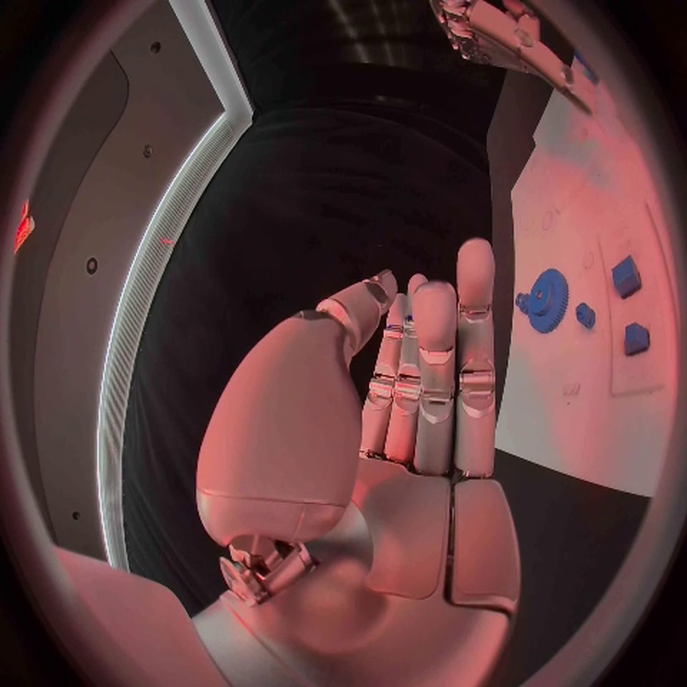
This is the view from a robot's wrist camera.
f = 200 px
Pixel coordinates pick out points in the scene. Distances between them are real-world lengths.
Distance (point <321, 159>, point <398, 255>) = 55.2cm
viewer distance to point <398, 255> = 61.6cm
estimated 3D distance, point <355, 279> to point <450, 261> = 32.4cm
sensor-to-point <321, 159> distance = 74.7cm
